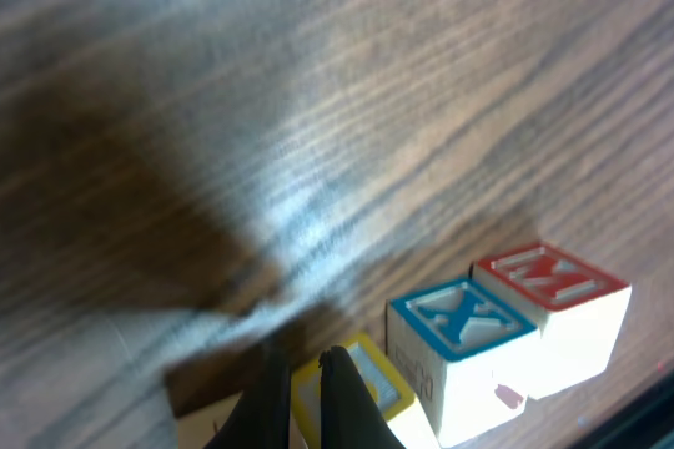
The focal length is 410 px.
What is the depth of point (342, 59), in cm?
8.9
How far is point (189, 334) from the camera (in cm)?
10.3
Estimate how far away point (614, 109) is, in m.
0.124
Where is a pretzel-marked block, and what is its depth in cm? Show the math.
Pixel: (463, 341)
Opposite edges: (437, 285), (501, 423)
Apparent size = √((501 − 437)² + (423 − 285)²) = 152 px
Real size ≈ 4.2 cm
Distance = focal length × real size / apparent size = 410 × 4.2 / 152 = 11.3 cm
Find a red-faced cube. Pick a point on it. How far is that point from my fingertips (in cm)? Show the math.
Where the fingertips would meet: pixel (295, 368), depth ≈ 9.5 cm
Red-faced cube: pixel (563, 292), depth ≈ 11.2 cm
Ahead = object depth − fingertip depth = 11.2 − 9.5 = 1.7 cm
Right of the fingertips ≈ 7.4 cm
Down from the fingertips ≈ -1.5 cm
Straight-line distance = √(ahead² + right² + down²) = √(1.7² + 7.4² + (-1.5)²) = 7.7 cm
